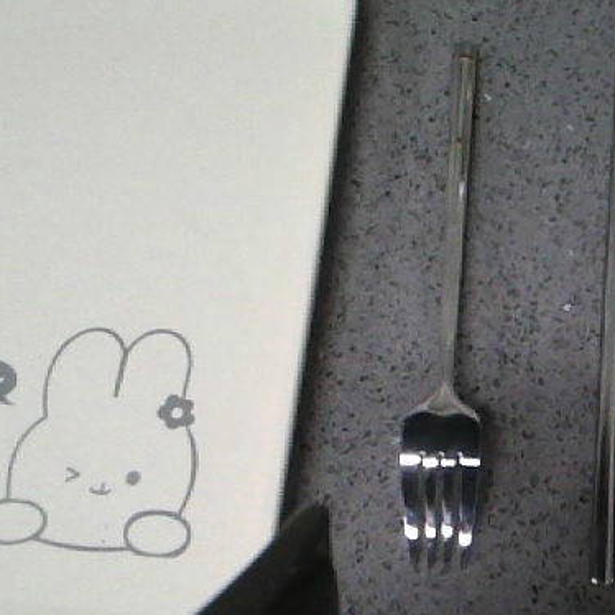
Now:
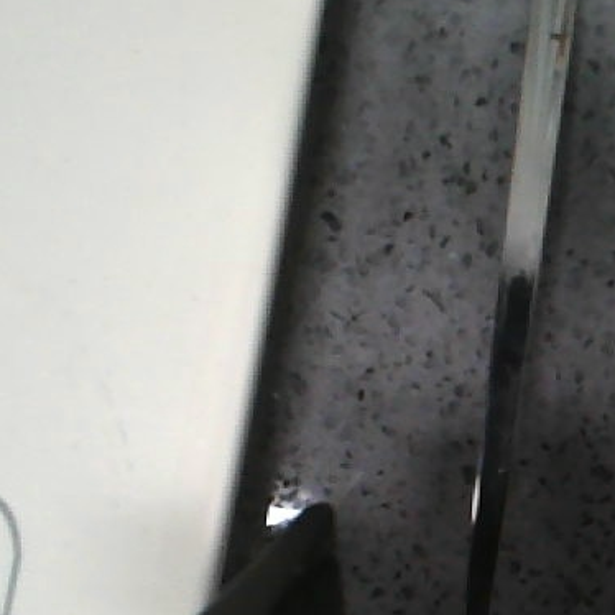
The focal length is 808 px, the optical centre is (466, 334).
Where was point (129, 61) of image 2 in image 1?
[249, 118]
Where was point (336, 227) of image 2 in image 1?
[359, 184]
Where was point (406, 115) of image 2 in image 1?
[393, 129]
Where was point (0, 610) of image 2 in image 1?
[180, 395]
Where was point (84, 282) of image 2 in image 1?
[226, 223]
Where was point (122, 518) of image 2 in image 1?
[248, 339]
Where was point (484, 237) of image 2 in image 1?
[438, 181]
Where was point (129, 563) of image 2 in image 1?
[252, 362]
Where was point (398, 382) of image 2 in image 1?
[397, 257]
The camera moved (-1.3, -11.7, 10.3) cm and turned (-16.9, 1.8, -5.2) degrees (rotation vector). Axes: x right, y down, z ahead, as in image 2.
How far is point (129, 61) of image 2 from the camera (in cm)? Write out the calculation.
In image 1: (249, 118)
Lens distortion: small
Corrected for the turn = (249, 118) rotated by (16.9, -1.8, 5.2) degrees = (224, -196)
Disparity in y = -196 - 61 = -257 px
Pixels from centre = -196 - 334 = -530 px
Depth = (focal length · move down - pixels from centre · move ahead) / disparity = (808 · (-11.7) - (-530) · 10.3) / (-257) = (-9453.6 - (-5459)) / (-257) = -3994.6 / (-257) = 15.5 cm
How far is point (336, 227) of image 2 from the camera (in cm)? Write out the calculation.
In image 1: (359, 184)
Lens distortion: small
Corrected for the turn = (359, 184) rotated by (16.9, -1.8, 5.2) degrees = (347, -98)
Disparity in y = -98 - 227 = -325 px
Pixels from centre = -98 - 334 = -432 px
Depth = (focal length · move down - pixels from centre · move ahead) / disparity = (808 · (-11.7) - (-432) · 10.3) / (-325) = (-9453.6 - (-4449.6)) / (-325) = -5004 / (-325) = 15.4 cm
